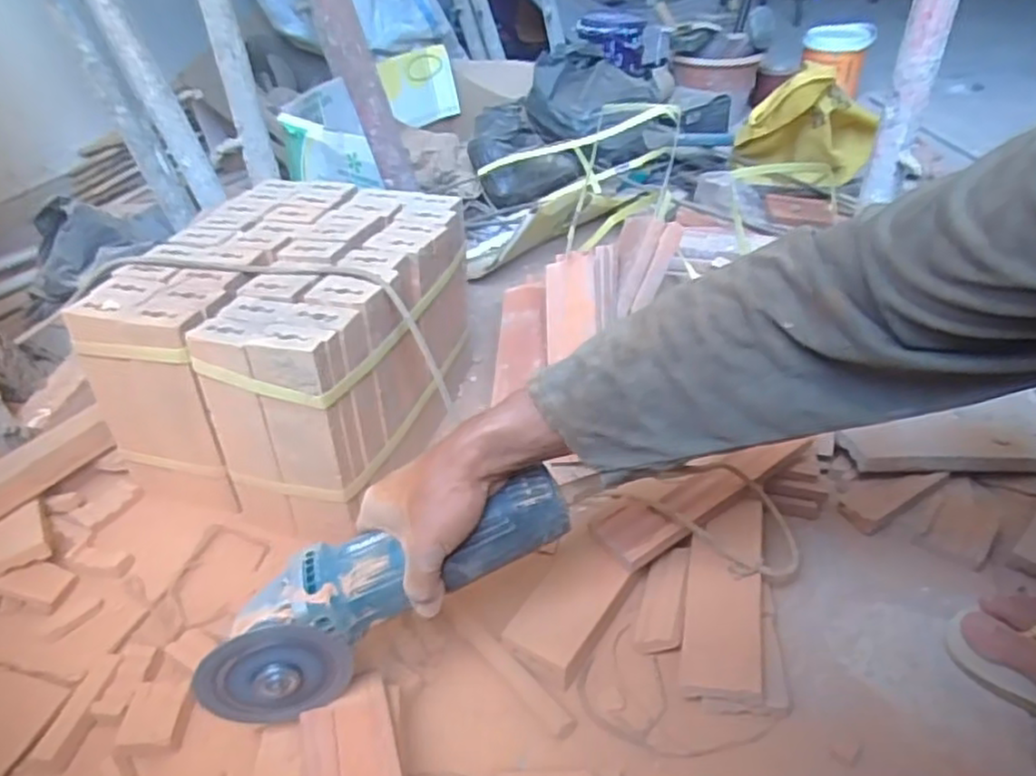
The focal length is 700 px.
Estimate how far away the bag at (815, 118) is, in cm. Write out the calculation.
Opposite edges: (735, 159), (832, 67)
True span: about 21.8 cm
Span in pixels = sqrt((832 - 735)^2 + (159 - 67)^2) = 134 px
Distance from the camera = focal length * true span / span in pixels = 700 * 21.8 / 134 = 113.9 cm
